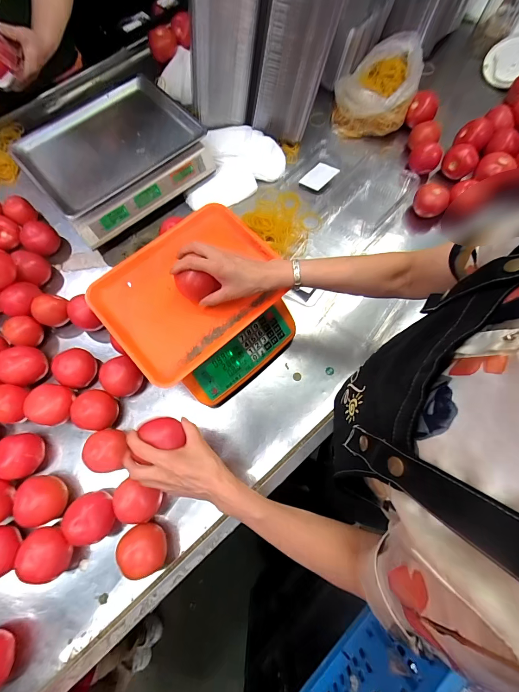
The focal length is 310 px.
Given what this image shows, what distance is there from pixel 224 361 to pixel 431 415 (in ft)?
1.215

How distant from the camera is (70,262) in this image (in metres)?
0.691

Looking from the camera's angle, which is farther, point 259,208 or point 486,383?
point 259,208

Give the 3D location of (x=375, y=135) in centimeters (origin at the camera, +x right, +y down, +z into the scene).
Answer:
(29.2, -53.1, 78.8)

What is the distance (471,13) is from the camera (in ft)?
2.894

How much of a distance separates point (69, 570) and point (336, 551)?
0.453 m

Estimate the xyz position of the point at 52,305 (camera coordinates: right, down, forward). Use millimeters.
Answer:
(-398, -77, 604)

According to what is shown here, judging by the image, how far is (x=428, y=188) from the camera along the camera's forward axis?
67.4cm

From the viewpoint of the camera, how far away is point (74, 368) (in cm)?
57.6

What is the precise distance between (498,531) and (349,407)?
0.801ft

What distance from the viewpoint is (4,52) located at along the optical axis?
0.599m

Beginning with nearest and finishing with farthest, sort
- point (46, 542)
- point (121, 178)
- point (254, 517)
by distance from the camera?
point (254, 517) < point (46, 542) < point (121, 178)

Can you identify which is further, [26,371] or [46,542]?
[26,371]

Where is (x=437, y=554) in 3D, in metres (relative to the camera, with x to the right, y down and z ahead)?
(0.112, 0.131, 0.197)

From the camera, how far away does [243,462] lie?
0.568 m

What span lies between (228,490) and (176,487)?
6.9 centimetres

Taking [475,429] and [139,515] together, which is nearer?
[475,429]

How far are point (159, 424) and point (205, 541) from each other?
0.697 ft

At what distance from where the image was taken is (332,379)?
1.969ft

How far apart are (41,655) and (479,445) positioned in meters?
0.689

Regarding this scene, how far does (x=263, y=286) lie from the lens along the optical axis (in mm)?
474

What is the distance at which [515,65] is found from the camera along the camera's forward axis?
31.56 inches

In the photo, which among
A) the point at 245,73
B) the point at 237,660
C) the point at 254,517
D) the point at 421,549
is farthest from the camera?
the point at 237,660
